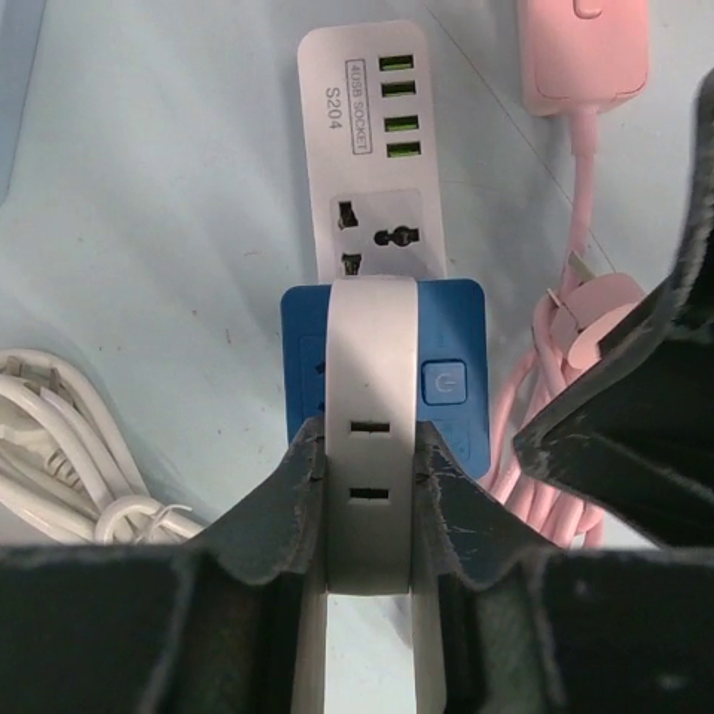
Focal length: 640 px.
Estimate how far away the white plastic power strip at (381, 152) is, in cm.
24.0
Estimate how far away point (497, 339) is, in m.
0.28
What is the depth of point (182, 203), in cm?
27.2
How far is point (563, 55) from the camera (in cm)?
23.6
